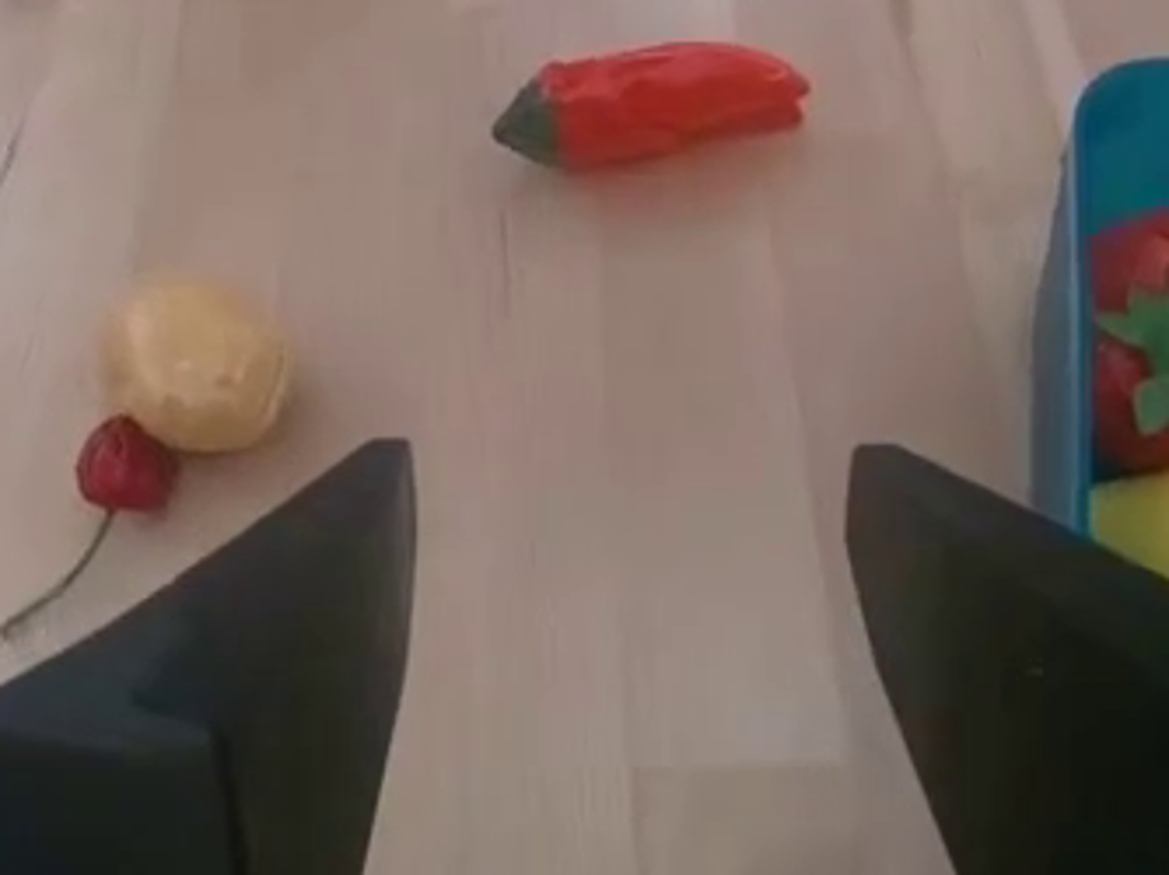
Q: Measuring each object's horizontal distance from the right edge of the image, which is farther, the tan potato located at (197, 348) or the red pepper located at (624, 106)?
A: The tan potato.
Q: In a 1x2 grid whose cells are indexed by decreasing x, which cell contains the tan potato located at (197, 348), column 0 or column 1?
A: Column 1.
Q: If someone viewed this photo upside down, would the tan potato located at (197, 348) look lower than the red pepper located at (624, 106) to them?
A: No.
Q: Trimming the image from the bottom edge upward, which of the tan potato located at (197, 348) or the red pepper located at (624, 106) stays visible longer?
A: The red pepper.
